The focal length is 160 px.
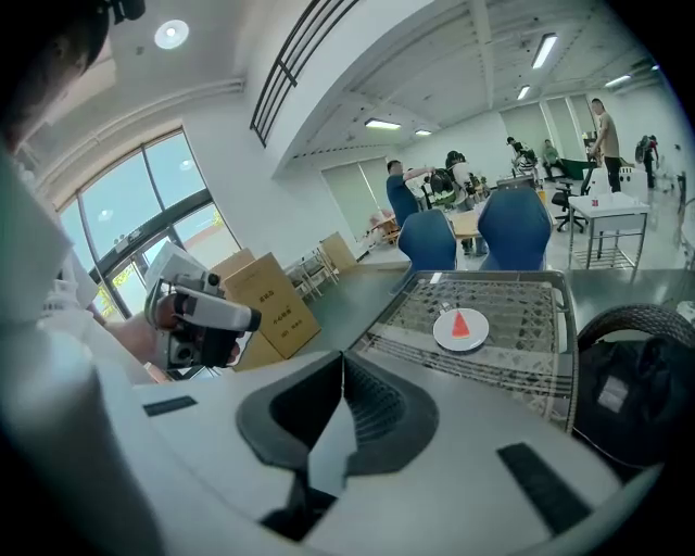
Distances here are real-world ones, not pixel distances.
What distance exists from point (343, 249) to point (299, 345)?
2324 millimetres

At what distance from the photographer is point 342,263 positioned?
3.539m

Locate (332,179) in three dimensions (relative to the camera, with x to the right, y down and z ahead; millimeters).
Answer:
(-345, -2259, 3549)

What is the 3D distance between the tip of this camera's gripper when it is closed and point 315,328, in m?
1.880

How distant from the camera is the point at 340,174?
3.651 meters

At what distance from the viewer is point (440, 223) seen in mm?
953

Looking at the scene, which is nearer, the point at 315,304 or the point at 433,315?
the point at 433,315

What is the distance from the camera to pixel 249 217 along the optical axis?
2597mm

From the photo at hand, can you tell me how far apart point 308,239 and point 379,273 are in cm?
158.1

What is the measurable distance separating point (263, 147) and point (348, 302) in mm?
3384

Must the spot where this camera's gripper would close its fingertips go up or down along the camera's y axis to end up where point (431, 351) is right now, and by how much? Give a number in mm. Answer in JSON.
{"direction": "down", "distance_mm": 158}

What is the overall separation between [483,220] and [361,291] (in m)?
1.851

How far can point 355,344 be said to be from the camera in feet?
1.828

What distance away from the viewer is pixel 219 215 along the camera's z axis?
240.3 centimetres

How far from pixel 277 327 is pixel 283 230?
2022mm

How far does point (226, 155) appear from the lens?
2.181 m

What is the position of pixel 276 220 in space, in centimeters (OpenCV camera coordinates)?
(-134.5, -102.5, 287.7)

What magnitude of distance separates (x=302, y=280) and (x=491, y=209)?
252.1 cm

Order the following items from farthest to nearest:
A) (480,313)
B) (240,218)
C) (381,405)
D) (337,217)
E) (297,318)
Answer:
1. (337,217)
2. (240,218)
3. (297,318)
4. (480,313)
5. (381,405)

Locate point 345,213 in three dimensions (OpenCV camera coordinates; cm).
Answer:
(-3.8, -147.7, 377.4)

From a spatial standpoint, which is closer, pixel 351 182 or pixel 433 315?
pixel 433 315

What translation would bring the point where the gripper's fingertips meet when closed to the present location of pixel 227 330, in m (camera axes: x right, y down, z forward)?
(-0.122, 0.007, 0.042)

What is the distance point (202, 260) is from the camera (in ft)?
7.487

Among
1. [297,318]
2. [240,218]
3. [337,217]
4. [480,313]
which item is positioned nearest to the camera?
[480,313]

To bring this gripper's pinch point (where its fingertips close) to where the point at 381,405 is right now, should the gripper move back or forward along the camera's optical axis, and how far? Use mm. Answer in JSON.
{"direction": "back", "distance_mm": 40}

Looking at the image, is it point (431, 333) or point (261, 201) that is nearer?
point (431, 333)

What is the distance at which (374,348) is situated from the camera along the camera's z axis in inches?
20.34
